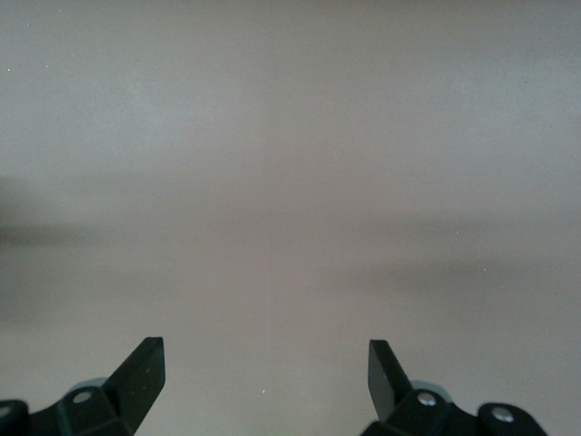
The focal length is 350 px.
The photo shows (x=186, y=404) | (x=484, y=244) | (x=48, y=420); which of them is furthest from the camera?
(x=186, y=404)

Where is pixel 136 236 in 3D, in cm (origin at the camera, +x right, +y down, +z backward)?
(-25.1, 2.8, -56.3)

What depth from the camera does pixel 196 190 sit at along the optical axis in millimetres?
548

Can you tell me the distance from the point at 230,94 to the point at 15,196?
0.38 metres

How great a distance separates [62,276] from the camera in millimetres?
577

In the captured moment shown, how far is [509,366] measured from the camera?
23.31 inches

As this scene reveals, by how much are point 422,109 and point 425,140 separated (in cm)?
4.6

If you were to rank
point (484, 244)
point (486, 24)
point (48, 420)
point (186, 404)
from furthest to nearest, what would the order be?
point (186, 404) → point (484, 244) → point (486, 24) → point (48, 420)

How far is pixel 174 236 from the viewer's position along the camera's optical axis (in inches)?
22.12

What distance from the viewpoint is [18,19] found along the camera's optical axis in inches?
19.99

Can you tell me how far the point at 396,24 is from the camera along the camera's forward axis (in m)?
0.50

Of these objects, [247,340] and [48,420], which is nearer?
[48,420]

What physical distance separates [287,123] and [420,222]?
0.849 feet

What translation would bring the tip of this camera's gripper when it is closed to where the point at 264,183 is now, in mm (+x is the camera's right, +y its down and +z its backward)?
(-33, -116, -380)

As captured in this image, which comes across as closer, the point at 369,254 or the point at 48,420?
the point at 48,420

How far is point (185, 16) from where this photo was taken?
19.78 inches

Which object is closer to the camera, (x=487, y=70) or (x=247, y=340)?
(x=487, y=70)

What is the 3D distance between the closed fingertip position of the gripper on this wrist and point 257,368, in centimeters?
48.2

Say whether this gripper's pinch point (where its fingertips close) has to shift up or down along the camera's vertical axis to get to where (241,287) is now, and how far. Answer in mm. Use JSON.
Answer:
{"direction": "down", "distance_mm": 52}

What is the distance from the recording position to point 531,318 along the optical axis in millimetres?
576

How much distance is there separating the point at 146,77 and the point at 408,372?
635 mm

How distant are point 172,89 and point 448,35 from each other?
412 mm

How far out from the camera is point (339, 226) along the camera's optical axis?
0.55 m

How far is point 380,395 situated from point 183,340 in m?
0.53

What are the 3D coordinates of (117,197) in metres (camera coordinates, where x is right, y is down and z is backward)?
(-0.277, -0.035, -0.552)

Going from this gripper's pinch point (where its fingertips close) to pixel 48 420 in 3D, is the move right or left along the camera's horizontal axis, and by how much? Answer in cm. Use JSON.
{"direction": "left", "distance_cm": 6.1}

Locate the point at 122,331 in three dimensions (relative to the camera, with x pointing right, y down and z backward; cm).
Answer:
(-29.0, 19.0, -59.3)
